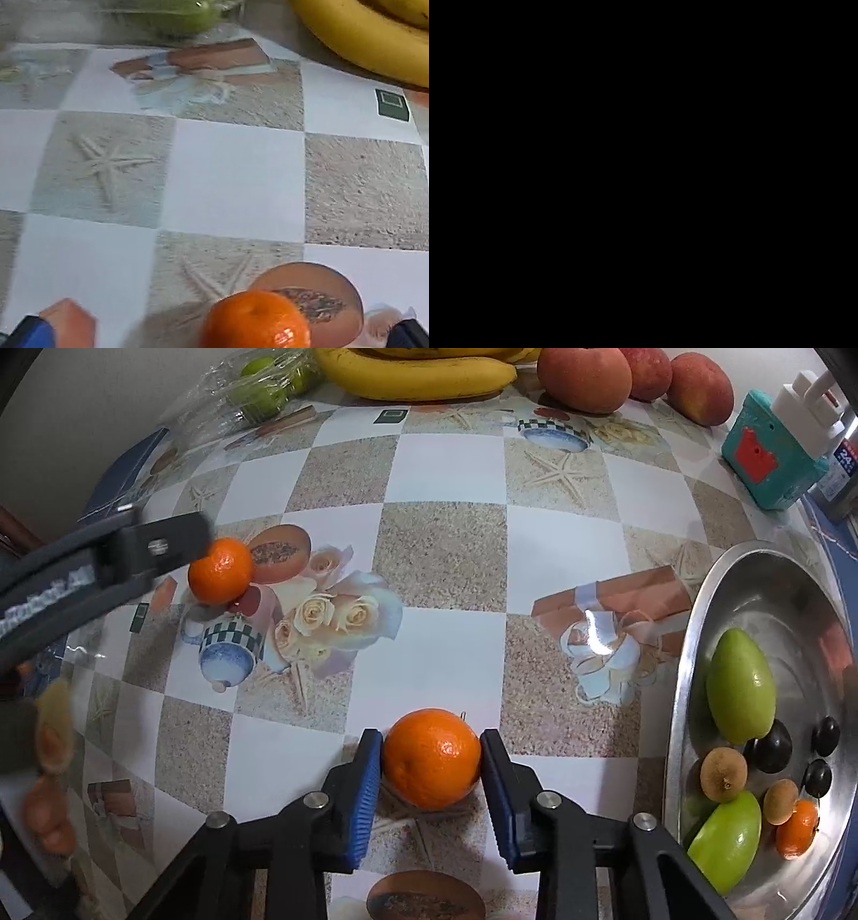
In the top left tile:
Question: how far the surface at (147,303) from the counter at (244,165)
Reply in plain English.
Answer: Approximately 80 millimetres.

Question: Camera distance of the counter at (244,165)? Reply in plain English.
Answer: 201 millimetres or so.

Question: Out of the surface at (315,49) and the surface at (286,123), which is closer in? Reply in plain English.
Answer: The surface at (286,123), it seems.

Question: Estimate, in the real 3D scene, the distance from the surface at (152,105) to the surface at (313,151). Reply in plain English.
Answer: Around 89 millimetres.

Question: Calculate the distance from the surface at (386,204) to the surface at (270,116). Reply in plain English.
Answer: 77 millimetres or so.

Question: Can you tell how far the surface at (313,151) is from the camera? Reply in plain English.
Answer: 206 millimetres, roughly.

